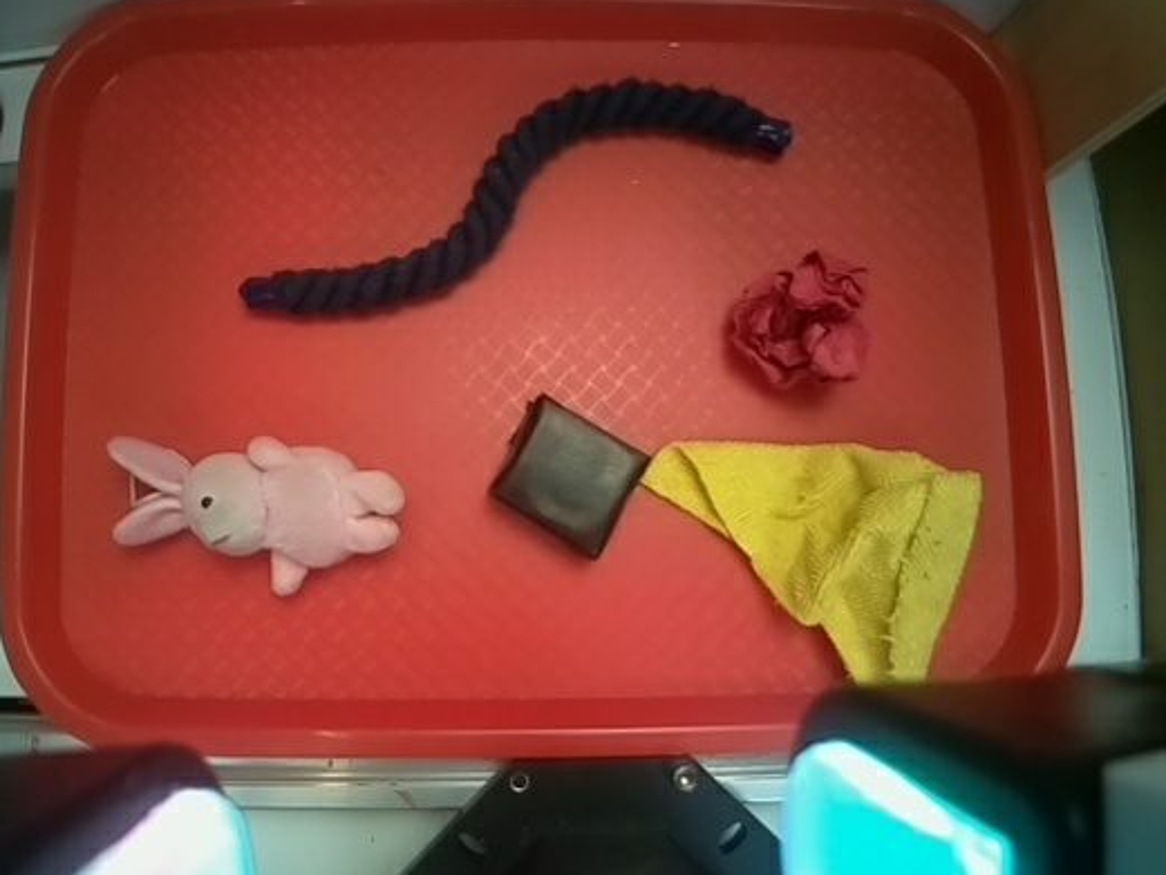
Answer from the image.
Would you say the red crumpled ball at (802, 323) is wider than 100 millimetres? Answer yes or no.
no
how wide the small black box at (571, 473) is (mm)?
43
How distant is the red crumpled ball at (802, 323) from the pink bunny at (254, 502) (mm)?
195
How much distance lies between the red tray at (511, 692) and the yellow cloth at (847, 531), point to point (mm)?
133
